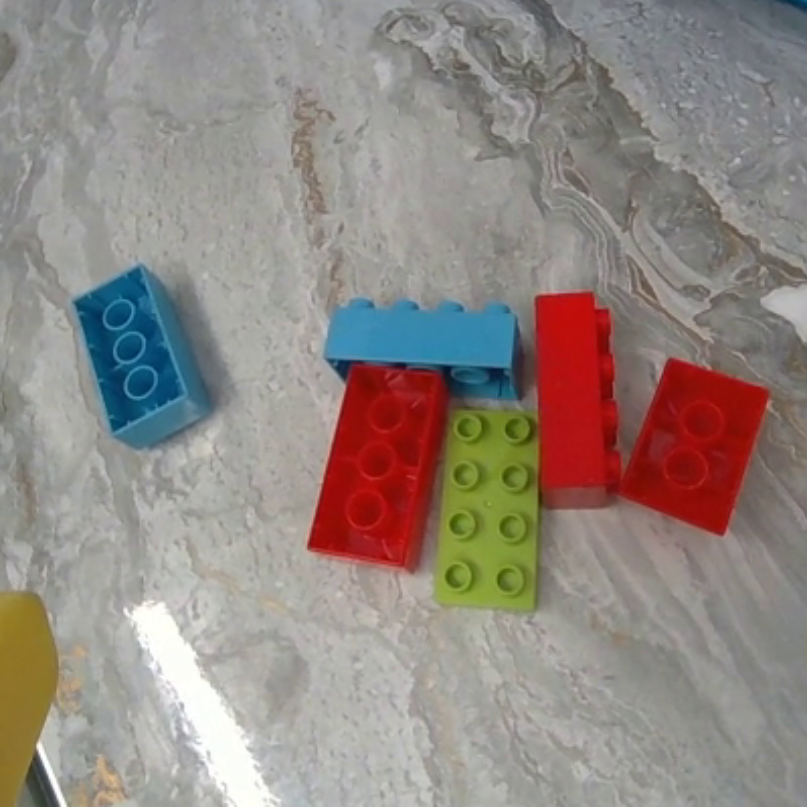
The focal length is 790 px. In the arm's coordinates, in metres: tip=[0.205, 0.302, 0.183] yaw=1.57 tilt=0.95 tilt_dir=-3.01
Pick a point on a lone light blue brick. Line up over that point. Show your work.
Lone light blue brick: pixel (140, 354)
Where the gripper would land: (537, 698)
Offset right in the image ≈ -0.134 m
Offset up in the image ≈ 0.117 m
Image right, in the arm's axes = (cos(yaw), sin(yaw)) = (cos(1.57), sin(1.57)) = (0.001, 1.000)
Image up, in the arm's axes = (-sin(yaw), cos(yaw)) = (-1.000, 0.001)
Move = offset right × image right + offset up × image up = -0.134 × (0.001, 1.000) + 0.117 × (-1.000, 0.001) = (-0.117, -0.134) m
New position = tip + move = (0.205, 0.302) + (-0.117, -0.134) = (0.088, 0.168) m
Length of the move = √((-0.117)² + (-0.134)²) = 0.178 m
Lined up before the move (within 0.02 m)? 0.178 ≥ 0.02, so no
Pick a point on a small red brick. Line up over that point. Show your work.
Small red brick: pixel (698, 445)
Where the gripper would land: (537, 698)
Offset right in the image ≈ 0.057 m
Offset up in the image ≈ 0.067 m
Image right, in the arm's axes = (cos(yaw), sin(yaw)) = (cos(1.57), sin(1.57)) = (0.001, 1.000)
Image up, in the arm's axes = (-sin(yaw), cos(yaw)) = (-1.000, 0.001)
Move = offset right × image right + offset up × image up = 0.057 × (0.001, 1.000) + 0.067 × (-1.000, 0.001) = (-0.067, 0.057) m
New position = tip + move = (0.205, 0.302) + (-0.067, 0.057) = (0.138, 0.359) m
Length of the move = √((-0.067)² + 0.057²) = 0.088 m
Lined up before the move (within 0.02 m)? 0.088 ≥ 0.02, so no
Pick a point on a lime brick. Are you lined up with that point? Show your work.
Lime brick: pixel (492, 506)
Where the gripper would land: (537, 698)
Offset right in the image ≈ -0.009 m
Offset up in the image ≈ 0.056 m
Image right, in the arm's axes = (cos(yaw), sin(yaw)) = (cos(1.57), sin(1.57)) = (0.001, 1.000)
Image up, in the arm's axes = (-sin(yaw), cos(yaw)) = (-1.000, 0.001)
Move = offset right × image right + offset up × image up = -0.009 × (0.001, 1.000) + 0.056 × (-1.000, 0.001) = (-0.056, -0.009) m
New position = tip + move = (0.205, 0.302) + (-0.056, -0.009) = (0.149, 0.293) m
Length of the move = √((-0.056)² + (-0.009)²) = 0.057 m
Lined up (within 0.02 m)? 0.057 ≥ 0.02, so no
